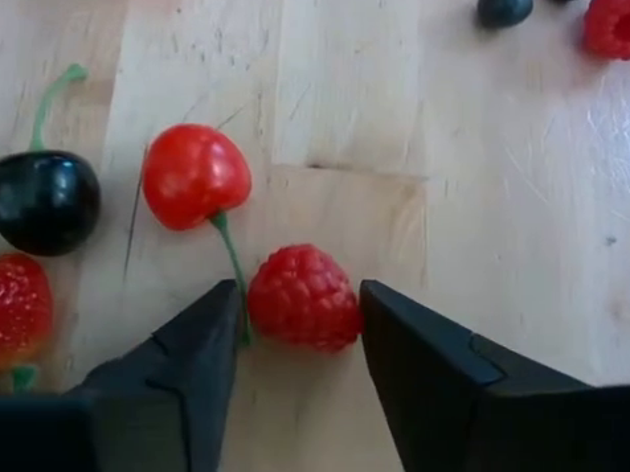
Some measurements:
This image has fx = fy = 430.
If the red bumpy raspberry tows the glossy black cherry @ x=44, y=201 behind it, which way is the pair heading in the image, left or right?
Right
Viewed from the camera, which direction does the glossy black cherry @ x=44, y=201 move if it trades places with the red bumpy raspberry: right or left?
Right
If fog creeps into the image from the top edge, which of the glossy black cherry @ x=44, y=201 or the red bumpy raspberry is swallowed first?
The glossy black cherry
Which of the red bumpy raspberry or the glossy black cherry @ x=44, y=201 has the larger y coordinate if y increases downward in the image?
The red bumpy raspberry
